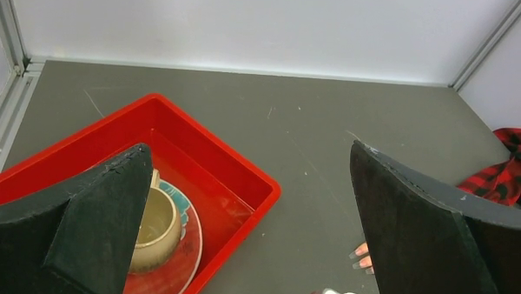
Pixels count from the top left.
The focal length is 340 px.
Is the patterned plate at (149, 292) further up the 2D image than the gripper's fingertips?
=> no
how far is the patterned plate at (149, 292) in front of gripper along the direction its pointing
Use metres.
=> 0.012 metres
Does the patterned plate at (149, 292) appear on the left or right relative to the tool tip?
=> left
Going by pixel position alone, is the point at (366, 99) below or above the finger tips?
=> above
